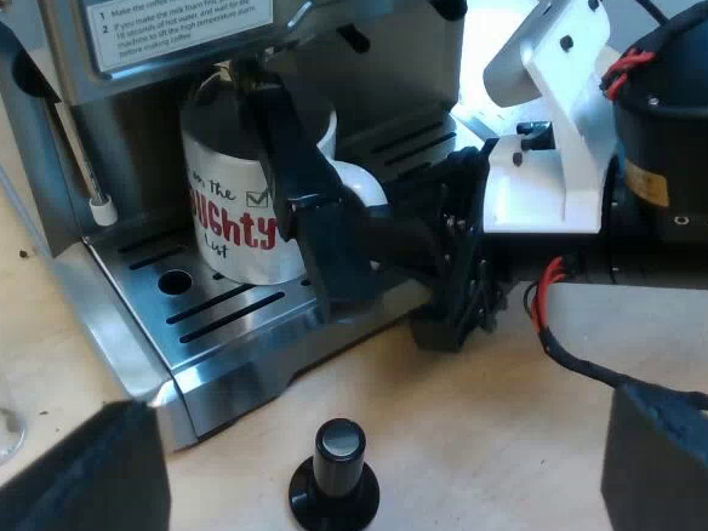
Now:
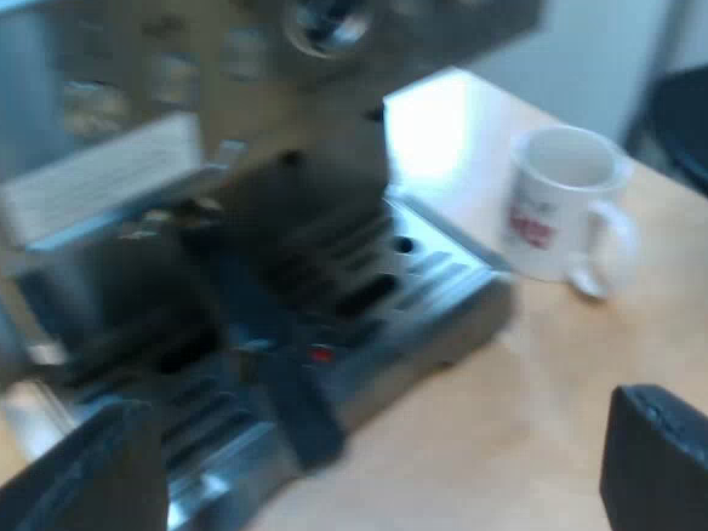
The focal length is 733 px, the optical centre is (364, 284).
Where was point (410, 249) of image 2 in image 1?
hidden
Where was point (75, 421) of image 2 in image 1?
[119, 282]
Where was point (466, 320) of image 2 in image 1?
hidden
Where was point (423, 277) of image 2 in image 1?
hidden
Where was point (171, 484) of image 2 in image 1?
[197, 348]
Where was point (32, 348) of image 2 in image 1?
[82, 207]
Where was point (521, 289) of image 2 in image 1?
hidden
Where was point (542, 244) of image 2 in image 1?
hidden
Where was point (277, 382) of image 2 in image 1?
[318, 235]
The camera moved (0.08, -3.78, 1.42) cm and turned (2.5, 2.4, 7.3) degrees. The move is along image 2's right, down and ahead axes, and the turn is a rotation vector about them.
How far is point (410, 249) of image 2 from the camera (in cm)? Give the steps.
In image 1: hidden, so can't triangulate
Depth by eye ≈ 51.6 cm
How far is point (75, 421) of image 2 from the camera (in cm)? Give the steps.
In image 1: (119, 282)
Lens distortion: small
With the camera's turn undone = (119, 282) rotated by (-2.5, -2.4, -7.3) degrees = (88, 348)
Disparity in y = 348 − 421 = -73 px
Pixels from centre = 348 − 284 = 64 px
Depth = (focal length × move down − pixels from centre × move ahead) / disparity = (733 × (-3.78) − 64 × 1.42) / (-73) = (-2770.74 − 90.88) / (-73) = -2861.62 / (-73) = 39.2 cm
